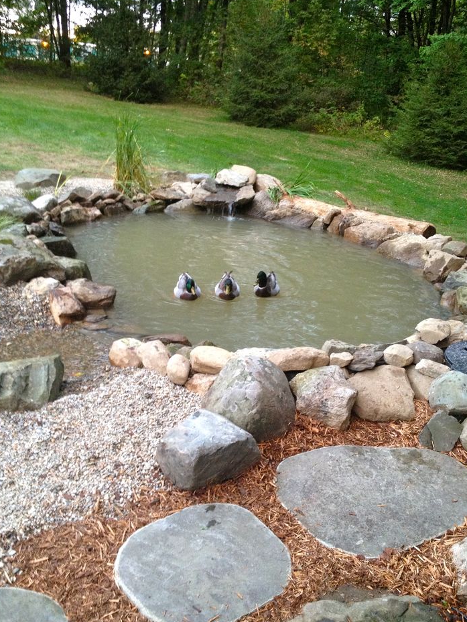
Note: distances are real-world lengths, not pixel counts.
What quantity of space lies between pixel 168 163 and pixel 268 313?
6.54 m

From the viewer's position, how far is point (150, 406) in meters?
3.57

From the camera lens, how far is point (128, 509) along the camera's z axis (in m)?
2.73

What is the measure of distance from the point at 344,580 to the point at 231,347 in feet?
9.55

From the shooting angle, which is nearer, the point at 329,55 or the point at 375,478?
the point at 375,478

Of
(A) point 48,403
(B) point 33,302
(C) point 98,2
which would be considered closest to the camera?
(A) point 48,403

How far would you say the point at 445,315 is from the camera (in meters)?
6.36

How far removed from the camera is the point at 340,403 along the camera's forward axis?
3.54 m

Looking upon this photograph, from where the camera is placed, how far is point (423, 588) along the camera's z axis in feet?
7.75

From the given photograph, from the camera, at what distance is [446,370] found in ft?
13.1

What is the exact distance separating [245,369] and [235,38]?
20.3m

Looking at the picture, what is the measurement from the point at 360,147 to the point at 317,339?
41.9 ft

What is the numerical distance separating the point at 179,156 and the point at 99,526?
10539mm

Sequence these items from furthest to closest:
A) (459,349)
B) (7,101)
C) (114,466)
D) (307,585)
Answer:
(7,101) → (459,349) → (114,466) → (307,585)

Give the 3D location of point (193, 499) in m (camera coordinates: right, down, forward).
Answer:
(-0.20, 0.92, 2.83)

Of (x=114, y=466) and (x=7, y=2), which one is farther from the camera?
(x=7, y=2)

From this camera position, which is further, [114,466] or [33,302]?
[33,302]

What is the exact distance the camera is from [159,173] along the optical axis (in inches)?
427

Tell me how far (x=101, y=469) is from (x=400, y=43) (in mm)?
23886

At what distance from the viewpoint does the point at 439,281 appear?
738 cm

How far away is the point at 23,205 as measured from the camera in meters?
7.42

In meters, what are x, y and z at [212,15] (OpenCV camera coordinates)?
(-0.91, -13.02, 25.32)

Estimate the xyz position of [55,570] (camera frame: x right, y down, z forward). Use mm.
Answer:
(-723, 1055, 2351)
